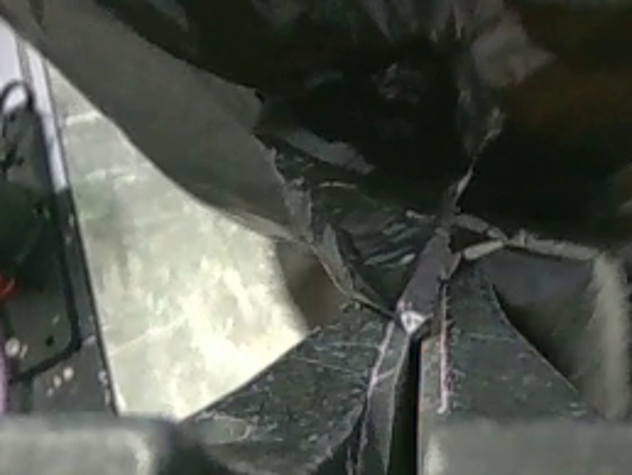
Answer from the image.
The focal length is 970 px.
Query: what is distance of the spot at pixel (395, 285) to the camera
Result: 0.118 m.
Query: Please compute the straight-line distance between the spot at pixel (62, 13) and the spot at pixel (564, 216).
Result: 0.088 m.
Query: As seen in the photo, which lies farther from the camera: the spot at pixel (62, 13) or the spot at pixel (564, 216)?
Result: The spot at pixel (564, 216).
Query: Determine whether the spot at pixel (427, 170) is located at a distance greater than 0.077 m from the camera.
Result: Yes.
Query: What's farther from the viewpoint: the spot at pixel (373, 214) or the spot at pixel (341, 324)?
Result: The spot at pixel (373, 214).
Query: how far is it the spot at pixel (427, 170) to the spot at pixel (395, 285)
Result: 0.038 m.
Query: Quick one: depth of the spot at pixel (307, 187)?
Result: 0.149 m.
